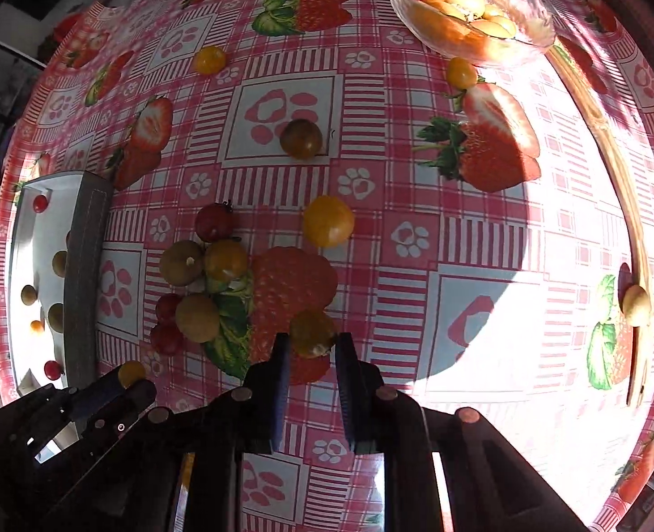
**Question:** what is distance of point (x=482, y=175) to the camera
Measure in m. Digits only.
**Answer:** 0.128

**Question:** Please report the distance between the lens and the pink strawberry tablecloth located at (x=475, y=244). Measure in m. Digits only.
**Answer:** 0.127

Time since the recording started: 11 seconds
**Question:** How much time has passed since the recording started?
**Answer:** 11 seconds have passed since the recording started.

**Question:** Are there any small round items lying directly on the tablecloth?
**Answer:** Yes, several small round items are lying directly on the tablecloth.

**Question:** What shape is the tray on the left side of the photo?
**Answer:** The tray is rectangular.

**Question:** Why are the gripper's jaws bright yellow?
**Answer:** The gripper's jaws are not yellow; they are black.

